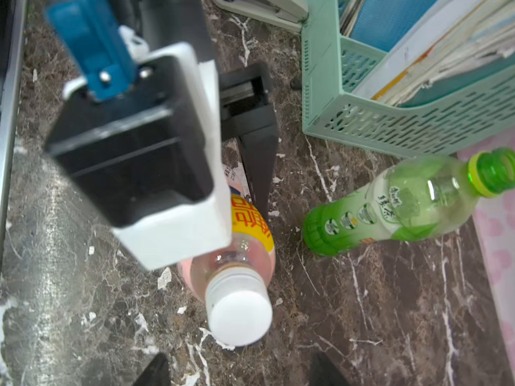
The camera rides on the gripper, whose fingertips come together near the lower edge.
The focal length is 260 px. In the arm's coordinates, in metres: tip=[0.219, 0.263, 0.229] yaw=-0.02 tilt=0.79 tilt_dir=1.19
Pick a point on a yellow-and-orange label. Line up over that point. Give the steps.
Yellow-and-orange label: pixel (250, 232)
Where the gripper would land: (176, 319)
Offset right in the picture ≈ 0.018 m
Offset up in the picture ≈ 0.056 m
Picture right, in the arm's axes = (cos(yaw), sin(yaw)) = (cos(-0.02), sin(-0.02)) = (1.000, -0.020)
Picture up, in the arm's axes = (-sin(yaw), cos(yaw)) = (0.020, 1.000)
Move = offset right × picture right + offset up × picture up = 0.018 × (1.000, -0.020) + 0.056 × (0.020, 1.000) = (0.019, 0.056) m
Goal = tip + move = (0.219, 0.263) + (0.019, 0.056) = (0.238, 0.319) m
Distance to move = √(0.019² + 0.056²) = 0.059 m
Already lined up (within 0.02 m)? 0.059 ≥ 0.02, so no
